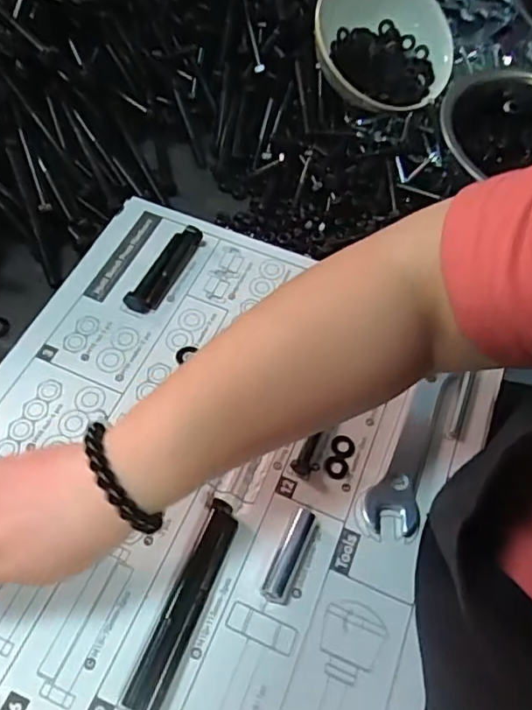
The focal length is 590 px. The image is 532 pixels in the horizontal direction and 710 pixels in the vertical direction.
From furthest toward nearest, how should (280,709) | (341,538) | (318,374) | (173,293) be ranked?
(173,293), (341,538), (280,709), (318,374)

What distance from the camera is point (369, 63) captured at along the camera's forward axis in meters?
0.564

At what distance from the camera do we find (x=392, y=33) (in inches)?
22.98

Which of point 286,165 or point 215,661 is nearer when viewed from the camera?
point 215,661

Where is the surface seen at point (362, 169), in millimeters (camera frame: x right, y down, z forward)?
(89, -171, 548)

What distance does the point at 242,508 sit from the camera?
0.381 metres

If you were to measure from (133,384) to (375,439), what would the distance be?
0.174 m

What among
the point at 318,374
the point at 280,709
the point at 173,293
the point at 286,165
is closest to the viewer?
the point at 318,374

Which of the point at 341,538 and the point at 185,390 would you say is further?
the point at 341,538

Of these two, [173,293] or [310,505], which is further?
[173,293]

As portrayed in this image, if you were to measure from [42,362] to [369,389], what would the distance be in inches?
9.61

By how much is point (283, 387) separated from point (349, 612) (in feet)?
0.506

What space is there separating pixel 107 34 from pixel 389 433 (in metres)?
0.438

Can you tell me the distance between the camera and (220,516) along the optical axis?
14.59 inches

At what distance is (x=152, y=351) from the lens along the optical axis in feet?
1.434

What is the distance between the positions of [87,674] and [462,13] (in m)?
0.785

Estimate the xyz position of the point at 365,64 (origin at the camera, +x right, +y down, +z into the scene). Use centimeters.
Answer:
(9.4, -27.4, 56.1)

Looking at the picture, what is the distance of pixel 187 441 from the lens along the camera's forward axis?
0.950 ft

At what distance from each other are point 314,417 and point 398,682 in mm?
162

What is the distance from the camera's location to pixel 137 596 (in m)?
0.345

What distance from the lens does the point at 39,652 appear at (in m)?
0.326

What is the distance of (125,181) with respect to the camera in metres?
0.521

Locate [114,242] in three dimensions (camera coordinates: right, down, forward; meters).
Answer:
(-0.127, -0.095, 0.495)
